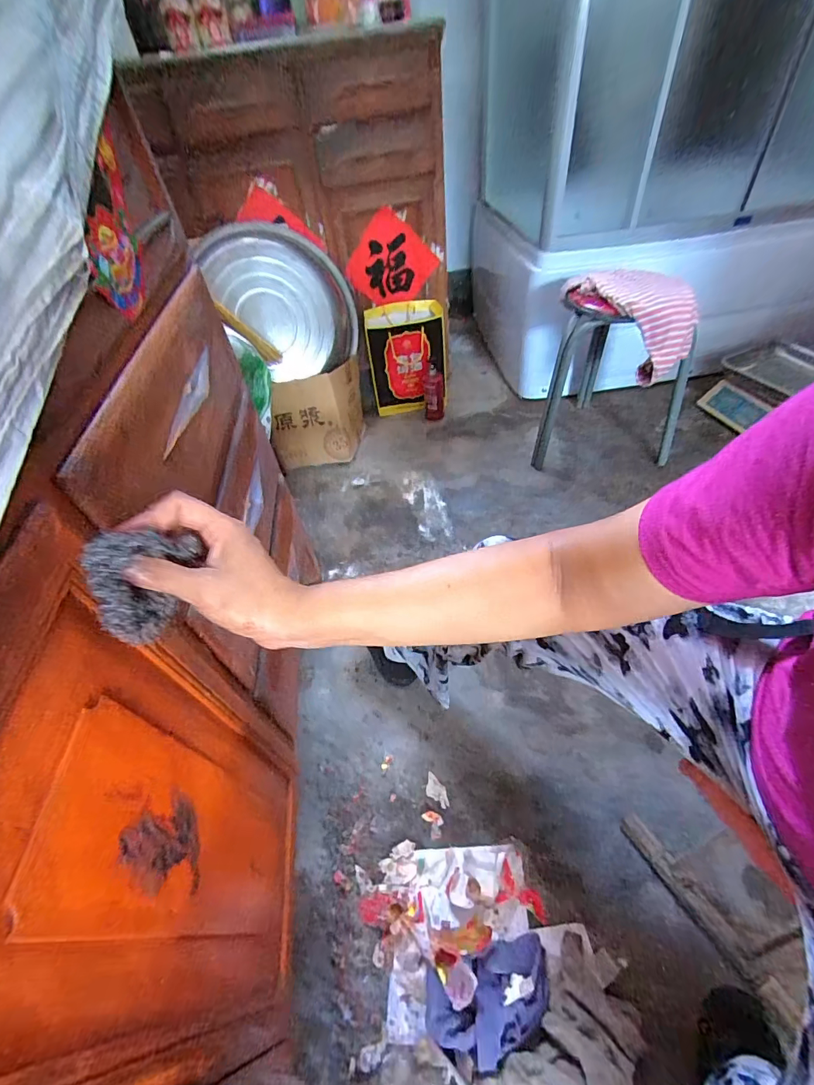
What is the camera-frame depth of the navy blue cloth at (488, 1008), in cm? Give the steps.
Edges: (491, 944), (490, 1074)
Actual span parallel to the image plane ~ 17.5 cm
Apparent span = sqrt((491 - 490)**2 + (1074 - 944)**2) = 130 px
Focal length ~ 430 px
Depth = focal length * actual span / apparent span = 430 * 17.5 / 130 = 57.9 cm
